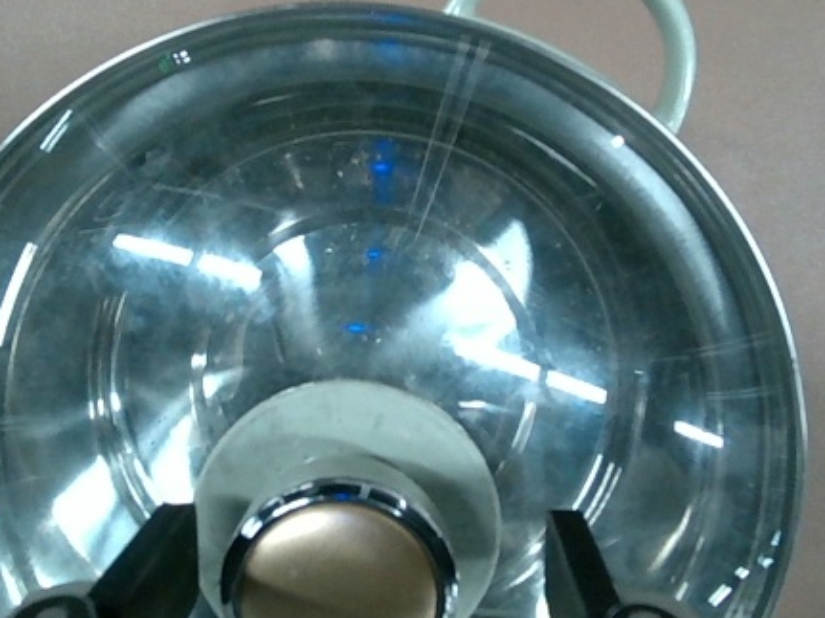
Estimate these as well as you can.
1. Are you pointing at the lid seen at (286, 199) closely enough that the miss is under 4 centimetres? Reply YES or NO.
NO.
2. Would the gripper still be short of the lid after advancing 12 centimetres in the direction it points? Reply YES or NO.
NO.
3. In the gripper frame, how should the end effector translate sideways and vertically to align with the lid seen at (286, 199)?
Left: 3.1 centimetres / up: 8.1 centimetres.
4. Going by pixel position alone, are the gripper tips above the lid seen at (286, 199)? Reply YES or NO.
NO.
